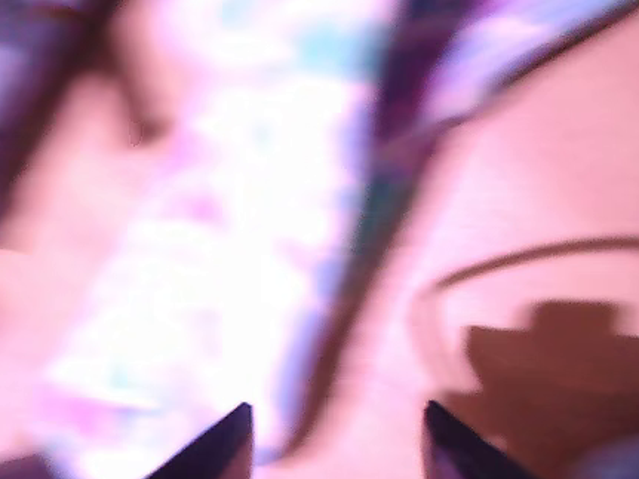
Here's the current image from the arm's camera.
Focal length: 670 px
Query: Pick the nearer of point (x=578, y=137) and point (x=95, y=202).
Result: point (x=578, y=137)
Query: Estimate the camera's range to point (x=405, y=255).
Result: about 0.217 m
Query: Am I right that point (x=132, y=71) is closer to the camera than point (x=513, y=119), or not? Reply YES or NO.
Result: NO
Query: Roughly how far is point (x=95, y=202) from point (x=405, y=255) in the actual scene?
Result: about 0.112 m
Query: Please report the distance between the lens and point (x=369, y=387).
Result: about 0.221 m
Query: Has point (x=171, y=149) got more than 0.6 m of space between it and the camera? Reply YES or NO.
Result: NO
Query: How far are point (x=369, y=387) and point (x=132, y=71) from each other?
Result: about 0.141 m
